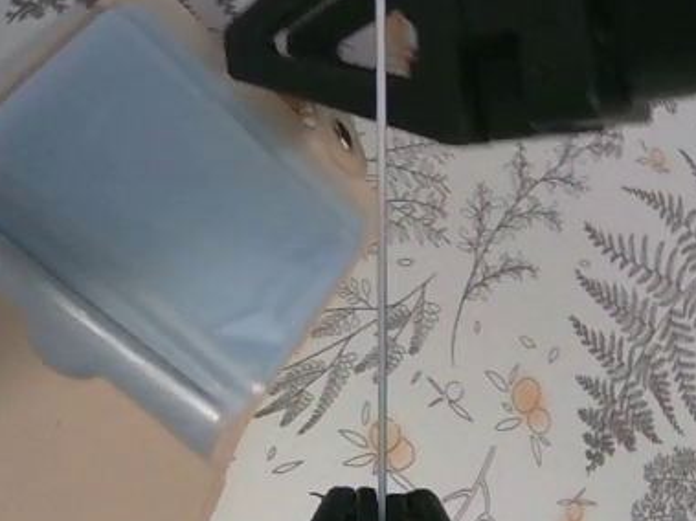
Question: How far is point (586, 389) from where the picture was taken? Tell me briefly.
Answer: About 11.2 inches.

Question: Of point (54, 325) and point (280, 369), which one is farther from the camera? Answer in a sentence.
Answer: Point (280, 369) is more distant.

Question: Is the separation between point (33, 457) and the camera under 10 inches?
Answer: Yes

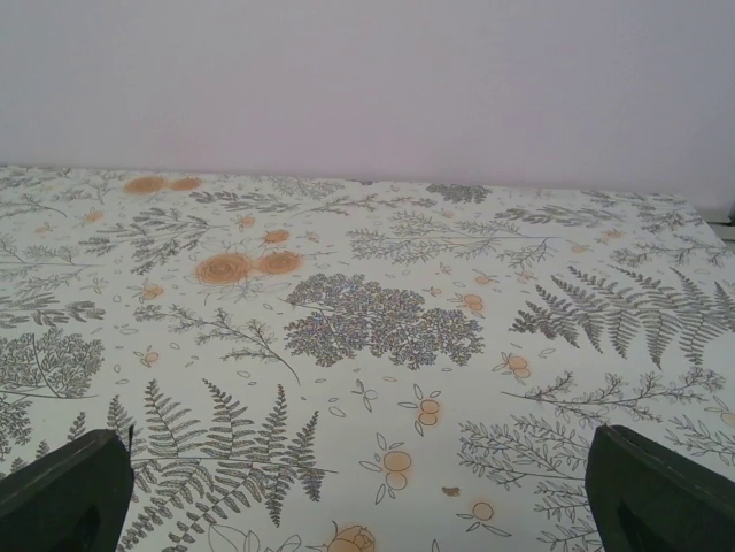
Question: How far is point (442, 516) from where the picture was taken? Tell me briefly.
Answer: About 8.2 inches.

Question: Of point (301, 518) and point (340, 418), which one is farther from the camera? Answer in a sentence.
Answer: Point (340, 418) is more distant.

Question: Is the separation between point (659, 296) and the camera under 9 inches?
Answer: No

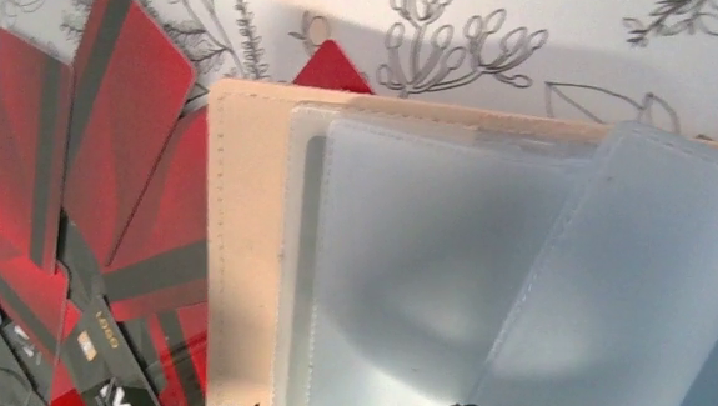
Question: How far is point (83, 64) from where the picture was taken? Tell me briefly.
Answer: About 7.2 inches.

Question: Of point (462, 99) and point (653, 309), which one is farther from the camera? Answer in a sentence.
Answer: Point (462, 99) is more distant.

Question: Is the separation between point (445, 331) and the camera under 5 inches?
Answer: Yes

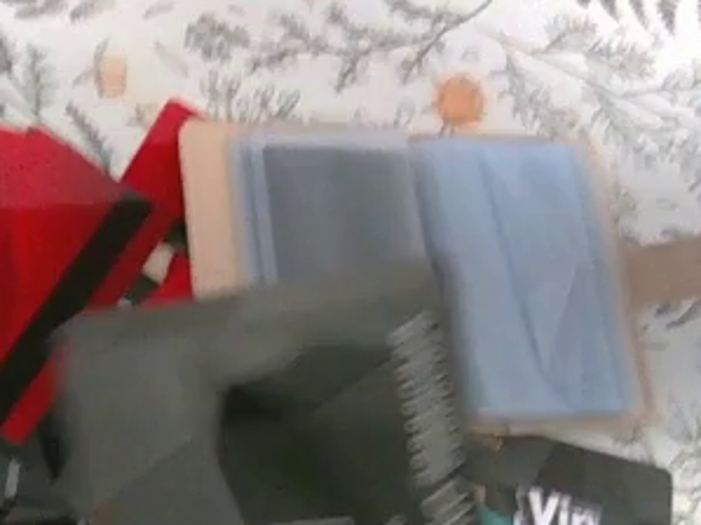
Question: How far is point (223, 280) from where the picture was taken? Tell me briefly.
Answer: About 12.2 inches.

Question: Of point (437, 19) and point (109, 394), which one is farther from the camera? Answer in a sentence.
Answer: Point (437, 19) is more distant.

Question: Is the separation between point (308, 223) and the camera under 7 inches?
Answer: No

